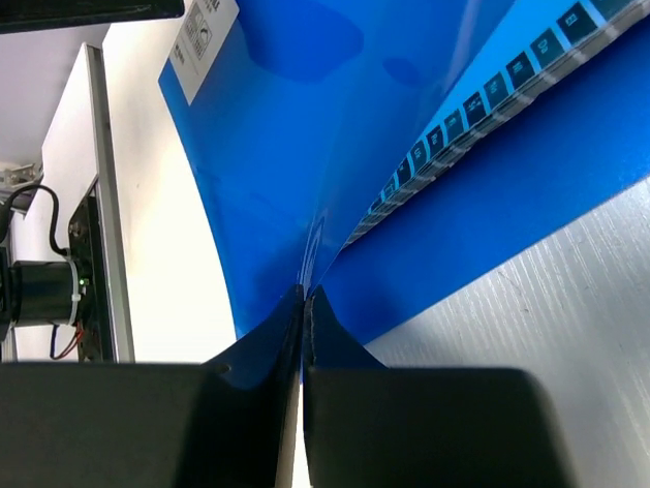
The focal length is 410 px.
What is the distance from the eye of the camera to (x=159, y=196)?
322mm

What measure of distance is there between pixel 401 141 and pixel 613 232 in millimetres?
76

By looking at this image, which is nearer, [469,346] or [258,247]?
[469,346]

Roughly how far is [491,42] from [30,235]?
2.356 feet

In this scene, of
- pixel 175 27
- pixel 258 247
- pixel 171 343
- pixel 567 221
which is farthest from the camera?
pixel 175 27

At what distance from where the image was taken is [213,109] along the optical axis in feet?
0.806

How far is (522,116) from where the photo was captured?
0.126 metres

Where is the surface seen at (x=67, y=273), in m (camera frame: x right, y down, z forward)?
(-0.249, 0.029, 0.388)

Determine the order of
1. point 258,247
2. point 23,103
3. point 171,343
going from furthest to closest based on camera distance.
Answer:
point 23,103 > point 171,343 > point 258,247

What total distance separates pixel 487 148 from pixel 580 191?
3.2 centimetres

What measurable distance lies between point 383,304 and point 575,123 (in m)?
0.088

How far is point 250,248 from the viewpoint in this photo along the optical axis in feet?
0.717

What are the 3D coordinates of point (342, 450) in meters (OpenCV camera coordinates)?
(0.001, 0.015, 0.030)

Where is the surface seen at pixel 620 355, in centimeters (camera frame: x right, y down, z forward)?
(8.0, 3.0, 10.8)

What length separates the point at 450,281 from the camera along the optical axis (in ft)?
0.466

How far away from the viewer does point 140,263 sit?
1.124ft

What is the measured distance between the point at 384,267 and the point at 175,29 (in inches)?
11.02

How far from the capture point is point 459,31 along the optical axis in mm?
138

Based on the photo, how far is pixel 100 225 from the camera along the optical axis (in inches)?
15.85

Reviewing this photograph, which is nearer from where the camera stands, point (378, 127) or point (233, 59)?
point (378, 127)

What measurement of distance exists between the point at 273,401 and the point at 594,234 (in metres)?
0.106

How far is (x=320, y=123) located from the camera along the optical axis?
0.187 m

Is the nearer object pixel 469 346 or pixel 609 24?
pixel 609 24
